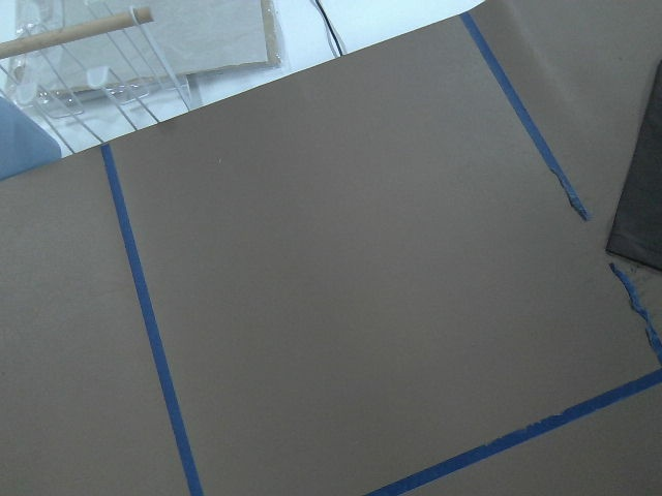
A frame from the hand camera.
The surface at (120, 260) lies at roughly 45.9 cm from the camera.
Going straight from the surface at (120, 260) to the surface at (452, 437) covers 34.0 cm.
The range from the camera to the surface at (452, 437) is 39.7 cm.
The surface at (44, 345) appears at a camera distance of 43.9 cm.
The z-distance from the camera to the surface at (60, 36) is 44.3 cm.
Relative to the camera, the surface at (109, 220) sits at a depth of 47.2 cm.
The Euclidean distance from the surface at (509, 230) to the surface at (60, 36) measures 45.2 cm.
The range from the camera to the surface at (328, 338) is 42.7 cm.
